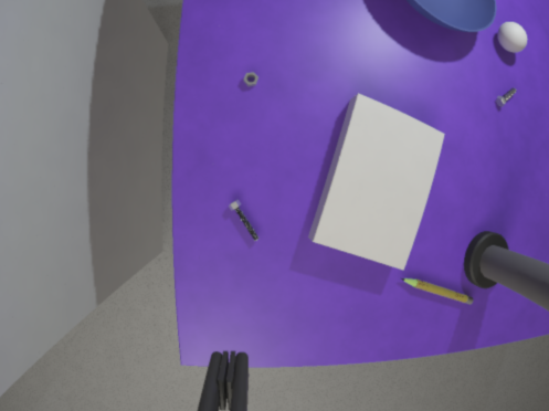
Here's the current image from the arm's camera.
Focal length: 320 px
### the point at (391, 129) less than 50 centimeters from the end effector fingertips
yes

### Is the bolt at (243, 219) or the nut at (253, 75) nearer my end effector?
I'd say the bolt.

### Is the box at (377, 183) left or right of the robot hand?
Hmm, right.

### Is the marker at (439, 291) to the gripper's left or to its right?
Hmm, right.

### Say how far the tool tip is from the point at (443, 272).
About 42.7 centimeters straight-line.

